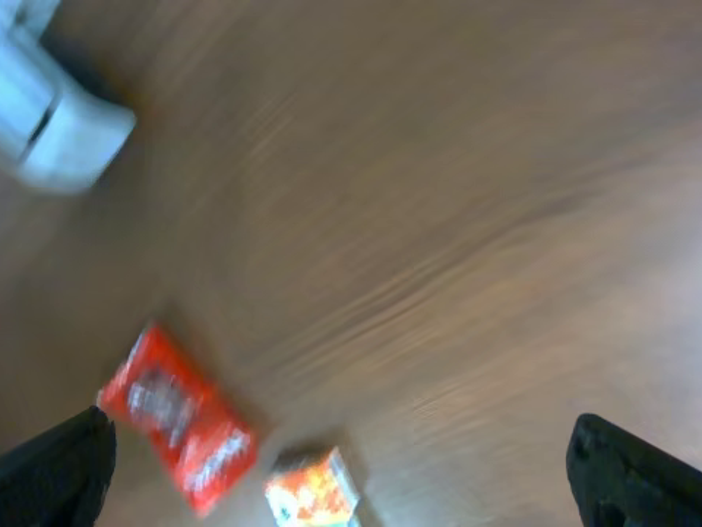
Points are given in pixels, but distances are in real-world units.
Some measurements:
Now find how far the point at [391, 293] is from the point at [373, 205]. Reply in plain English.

Around 2.8 inches.

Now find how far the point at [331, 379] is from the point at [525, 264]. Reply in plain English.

Around 7.4 inches.

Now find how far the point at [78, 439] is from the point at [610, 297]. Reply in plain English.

Around 13.0 inches.

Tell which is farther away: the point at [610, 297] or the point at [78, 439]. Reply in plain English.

Farther: the point at [610, 297]

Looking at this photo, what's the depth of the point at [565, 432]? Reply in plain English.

13.8 inches or so.

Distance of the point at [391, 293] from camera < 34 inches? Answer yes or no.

yes

